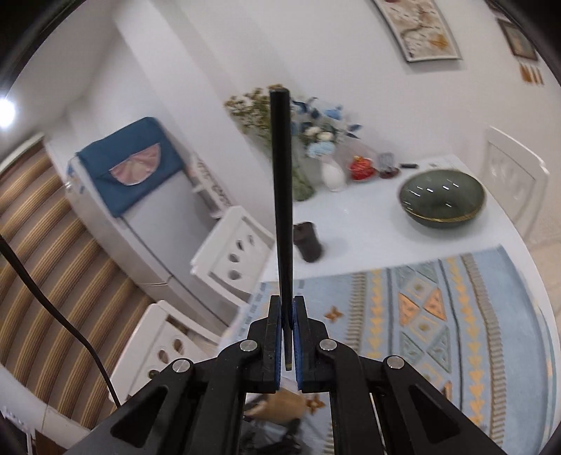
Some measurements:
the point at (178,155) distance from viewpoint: 1.071 m
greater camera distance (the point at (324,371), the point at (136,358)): the point at (136,358)
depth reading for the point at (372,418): 0.043 m
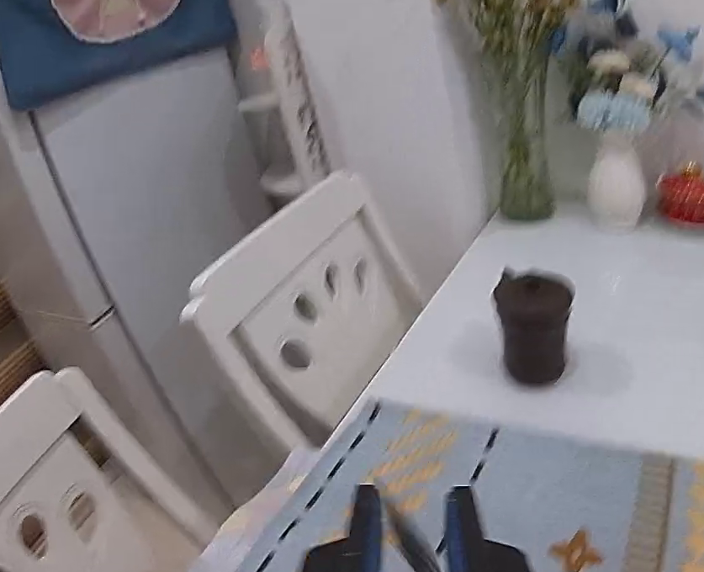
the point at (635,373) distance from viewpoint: 0.479 m
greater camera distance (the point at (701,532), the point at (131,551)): the point at (131,551)
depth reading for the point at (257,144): 1.162 m
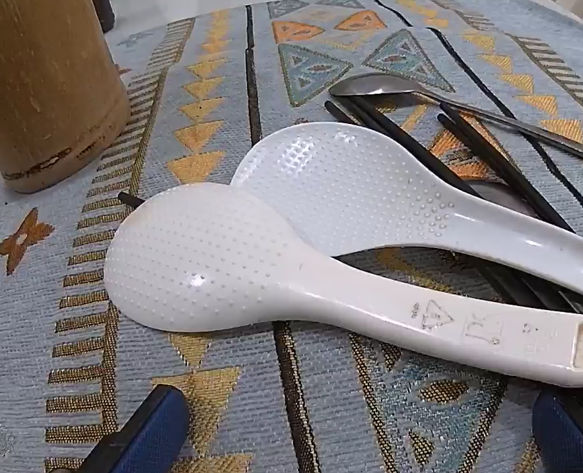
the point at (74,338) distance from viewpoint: 0.133 m
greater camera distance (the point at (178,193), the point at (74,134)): the point at (74,134)
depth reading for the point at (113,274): 0.144 m
